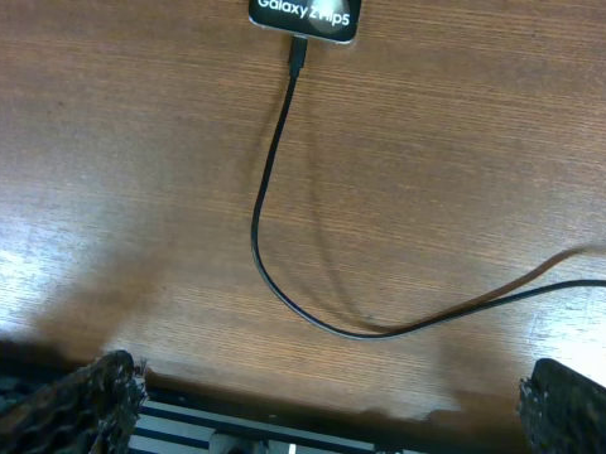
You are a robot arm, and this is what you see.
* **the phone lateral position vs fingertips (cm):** left by 1.0
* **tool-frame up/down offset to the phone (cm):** up by 8.3
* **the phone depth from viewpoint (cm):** 27.1
